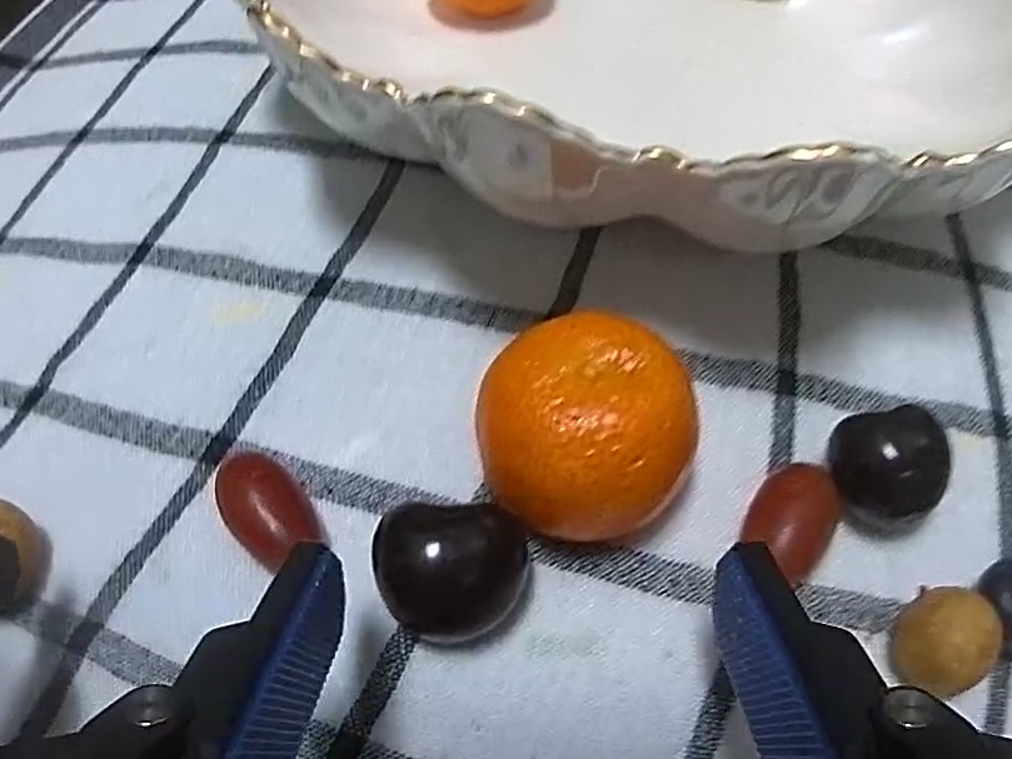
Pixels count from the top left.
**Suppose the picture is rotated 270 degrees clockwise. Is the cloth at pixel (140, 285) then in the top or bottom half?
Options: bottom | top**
bottom

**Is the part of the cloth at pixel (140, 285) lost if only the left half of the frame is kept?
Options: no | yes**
no

